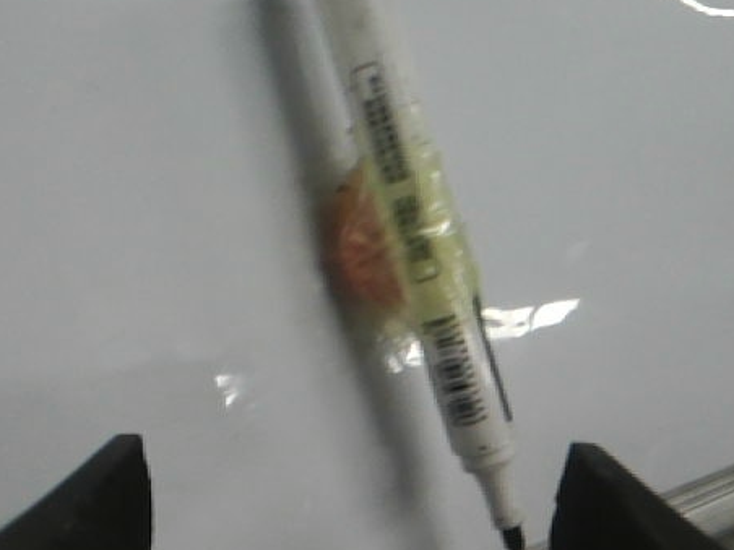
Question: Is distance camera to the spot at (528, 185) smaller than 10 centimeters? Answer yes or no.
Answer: No

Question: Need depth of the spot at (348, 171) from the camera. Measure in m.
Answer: Approximately 0.183 meters.

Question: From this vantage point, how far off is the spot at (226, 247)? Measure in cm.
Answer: 16.7 centimeters or so.

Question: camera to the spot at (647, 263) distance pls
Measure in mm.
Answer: The depth is 241 millimeters.

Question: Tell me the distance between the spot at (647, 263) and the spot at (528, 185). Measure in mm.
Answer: Close to 52 millimeters.

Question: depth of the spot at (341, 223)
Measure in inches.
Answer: The depth is 6.8 inches.

